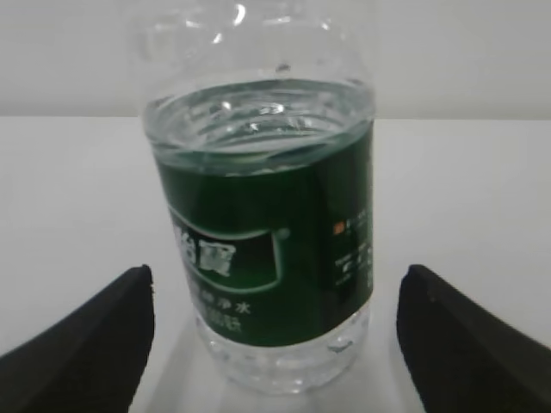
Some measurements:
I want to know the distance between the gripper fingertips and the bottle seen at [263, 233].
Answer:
2.7 centimetres
